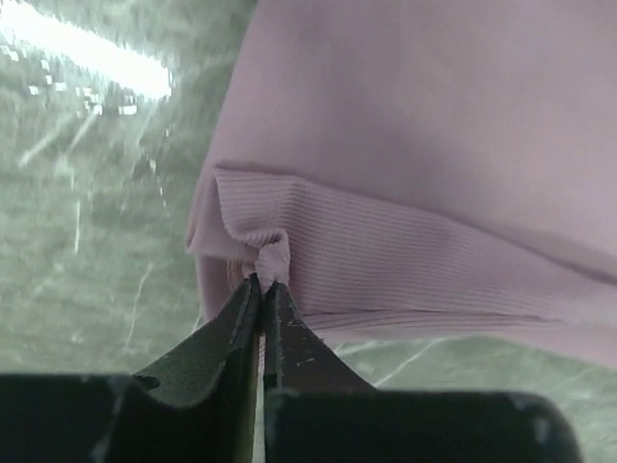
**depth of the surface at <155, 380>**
7.4 centimeters

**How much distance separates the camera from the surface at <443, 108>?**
15.2 centimeters

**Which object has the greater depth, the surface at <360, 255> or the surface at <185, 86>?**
the surface at <360, 255>

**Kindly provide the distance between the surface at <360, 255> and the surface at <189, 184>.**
6.1 centimeters

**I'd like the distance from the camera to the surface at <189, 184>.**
15.7 centimeters

